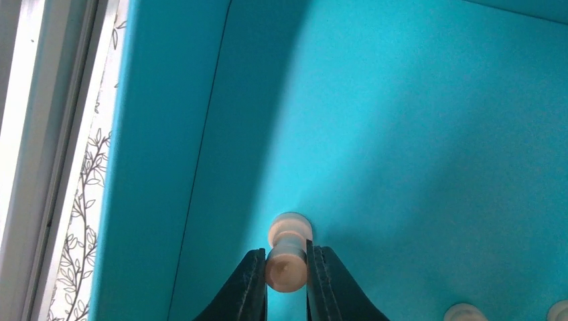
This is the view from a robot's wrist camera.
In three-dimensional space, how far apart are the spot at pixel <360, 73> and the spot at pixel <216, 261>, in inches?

Approx. 3.7 inches

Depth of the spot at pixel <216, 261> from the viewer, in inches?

Approx. 4.8 inches

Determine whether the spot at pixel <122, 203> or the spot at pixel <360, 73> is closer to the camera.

The spot at pixel <122, 203>

